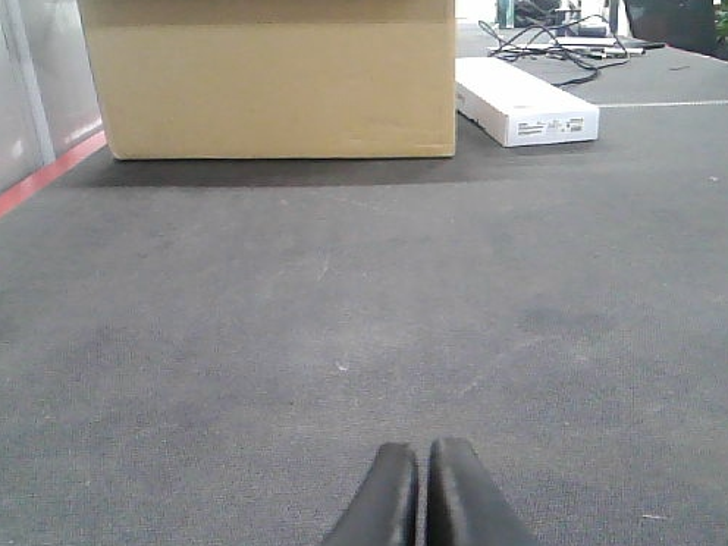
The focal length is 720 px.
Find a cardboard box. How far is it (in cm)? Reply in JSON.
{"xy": [206, 72], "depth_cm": 80.6}
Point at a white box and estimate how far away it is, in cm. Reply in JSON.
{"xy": [517, 106], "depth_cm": 93.8}
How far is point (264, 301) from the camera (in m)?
0.58
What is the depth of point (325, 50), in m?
0.80
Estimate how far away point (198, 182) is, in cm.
77.2
